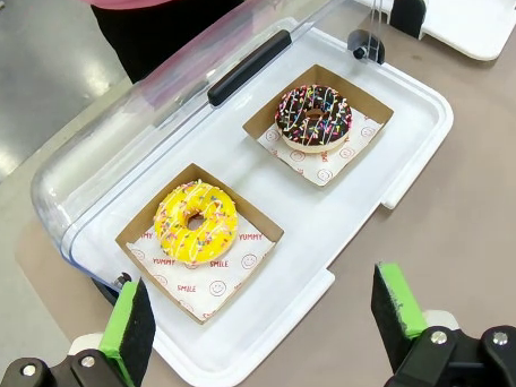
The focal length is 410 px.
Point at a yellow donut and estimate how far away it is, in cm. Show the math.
Pixel: (198, 198)
Endpoints: (158, 235), (235, 210)
Size in pixels = √((235 - 158)² + (235 - 210)²) = 81 px
True size ≈ 9.0 cm
Distance = focal length × true size / size in pixels = 410 × 9.0 / 81 = 45.6 cm
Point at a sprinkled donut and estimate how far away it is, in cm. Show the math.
Pixel: (314, 117)
Endpoints: (275, 118), (351, 118)
Size in pixels = 351 - 275 = 76 px
True size ≈ 9.2 cm
Distance = focal length × true size / size in pixels = 410 × 9.2 / 76 = 49.6 cm
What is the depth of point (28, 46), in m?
2.162
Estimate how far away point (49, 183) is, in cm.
32.0
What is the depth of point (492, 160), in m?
0.469
